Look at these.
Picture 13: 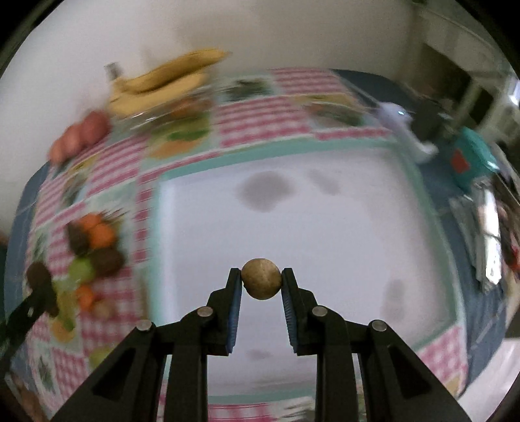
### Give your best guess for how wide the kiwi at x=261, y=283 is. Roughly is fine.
21 millimetres.

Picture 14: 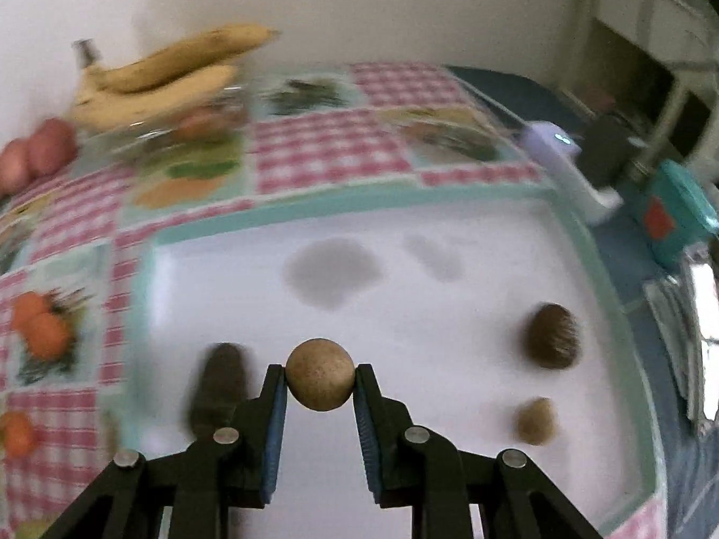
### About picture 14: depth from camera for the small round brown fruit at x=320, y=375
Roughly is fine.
108 millimetres.

